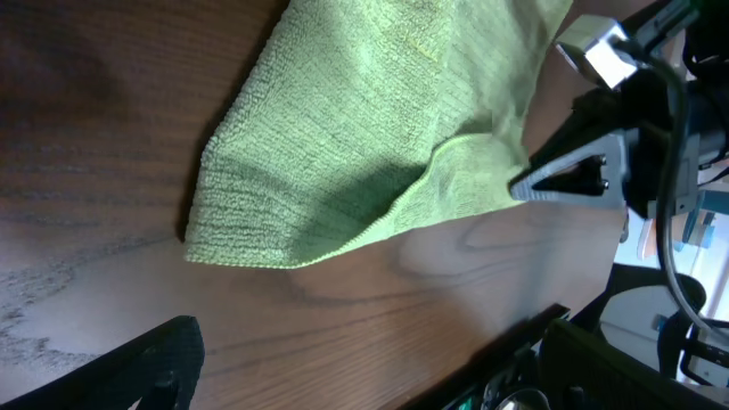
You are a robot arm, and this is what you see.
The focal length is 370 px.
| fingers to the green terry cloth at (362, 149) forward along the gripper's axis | 15 centimetres |
